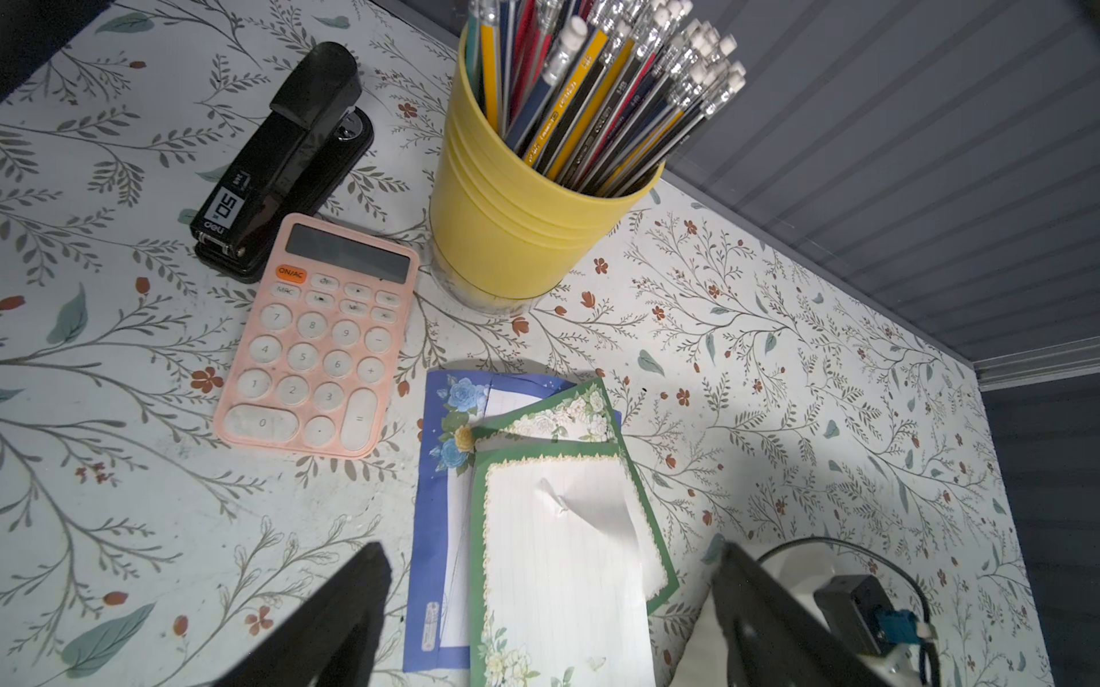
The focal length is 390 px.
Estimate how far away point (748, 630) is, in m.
0.079
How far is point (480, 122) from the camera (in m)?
0.161
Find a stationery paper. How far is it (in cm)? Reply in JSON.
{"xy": [559, 623], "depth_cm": 26.2}
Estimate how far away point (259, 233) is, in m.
0.238
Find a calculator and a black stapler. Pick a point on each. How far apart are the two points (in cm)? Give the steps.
Calculator: pixel (315, 361), depth ≈ 23.6 cm
Black stapler: pixel (315, 134), depth ≈ 24.6 cm
Gap in the image plane ≈ 13.5 cm
Depth gap = 24.6 − 23.6 = 1.0 cm
Total distance = √(gap in the image plane² + depth gap²) = √(13.5² + 1.0²) = 13.5 cm
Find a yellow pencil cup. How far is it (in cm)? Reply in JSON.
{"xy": [513, 227], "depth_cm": 19.5}
